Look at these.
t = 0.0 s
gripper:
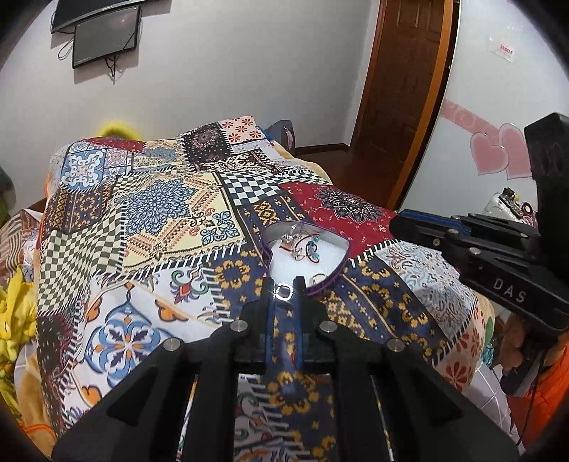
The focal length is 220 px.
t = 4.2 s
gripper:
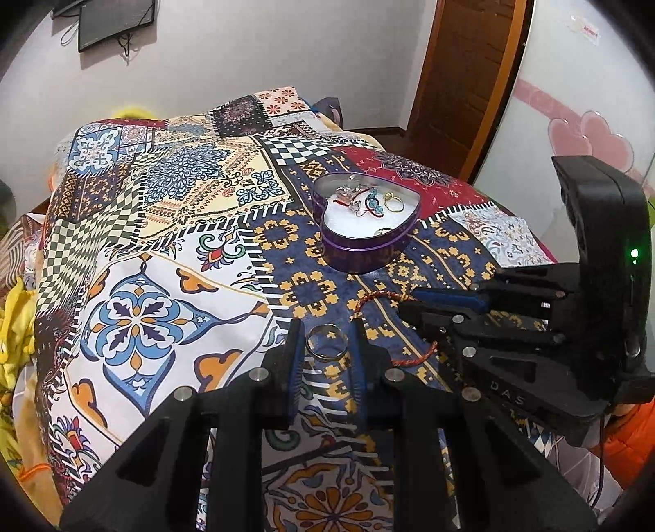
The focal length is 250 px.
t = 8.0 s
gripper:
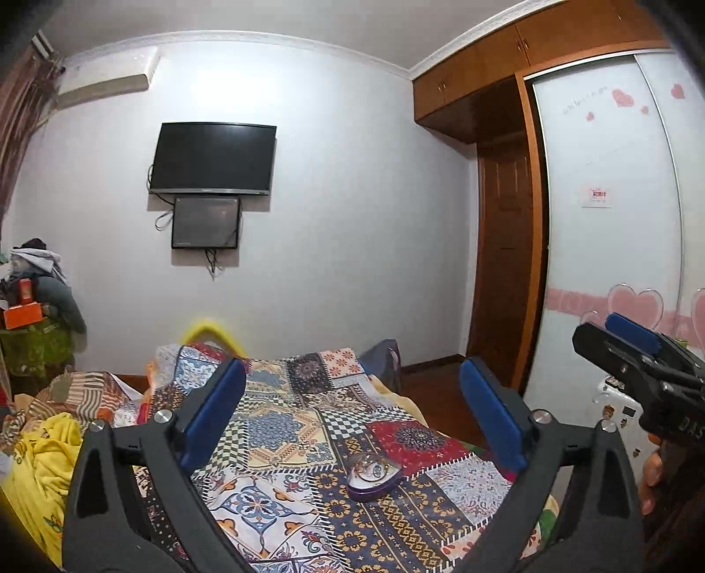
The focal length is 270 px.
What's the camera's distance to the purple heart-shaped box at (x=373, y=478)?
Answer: About 36.9 cm.
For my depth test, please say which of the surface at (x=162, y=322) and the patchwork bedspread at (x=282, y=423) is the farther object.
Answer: The surface at (x=162, y=322).
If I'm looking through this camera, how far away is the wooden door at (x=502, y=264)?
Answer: About 190.2 cm.
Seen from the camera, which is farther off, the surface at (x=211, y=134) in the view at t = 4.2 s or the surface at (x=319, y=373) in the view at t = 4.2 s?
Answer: The surface at (x=211, y=134) in the view at t = 4.2 s.
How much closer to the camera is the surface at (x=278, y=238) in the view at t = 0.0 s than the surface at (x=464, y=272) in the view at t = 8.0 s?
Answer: 198.4 cm.
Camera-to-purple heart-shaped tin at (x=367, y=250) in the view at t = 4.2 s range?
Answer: About 17.9 cm.
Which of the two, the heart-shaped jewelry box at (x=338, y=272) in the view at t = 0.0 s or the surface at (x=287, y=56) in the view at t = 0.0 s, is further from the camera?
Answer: The surface at (x=287, y=56) in the view at t = 0.0 s.
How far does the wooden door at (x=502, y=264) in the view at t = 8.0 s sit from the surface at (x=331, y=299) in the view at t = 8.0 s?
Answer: About 135.3 cm.
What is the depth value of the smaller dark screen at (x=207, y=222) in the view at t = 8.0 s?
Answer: About 129.1 cm.
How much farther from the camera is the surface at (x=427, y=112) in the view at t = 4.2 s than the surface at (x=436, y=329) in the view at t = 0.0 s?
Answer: 147.8 cm.
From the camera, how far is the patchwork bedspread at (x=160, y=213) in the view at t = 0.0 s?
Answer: About 28.6 cm.
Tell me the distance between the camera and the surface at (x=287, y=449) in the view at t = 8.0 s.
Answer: About 45.0 cm.
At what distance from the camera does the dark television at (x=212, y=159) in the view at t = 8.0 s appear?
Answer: About 125.1 cm.
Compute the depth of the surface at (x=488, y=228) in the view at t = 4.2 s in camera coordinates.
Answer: About 22.3 cm.
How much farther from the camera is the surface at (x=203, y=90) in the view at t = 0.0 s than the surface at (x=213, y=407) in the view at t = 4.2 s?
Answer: 102.4 cm.
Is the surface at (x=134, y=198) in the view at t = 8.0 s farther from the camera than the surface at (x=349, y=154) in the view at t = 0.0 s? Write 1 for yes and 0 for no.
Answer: 0
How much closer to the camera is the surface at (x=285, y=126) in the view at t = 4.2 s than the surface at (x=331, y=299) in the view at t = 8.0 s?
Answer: 115.4 cm.
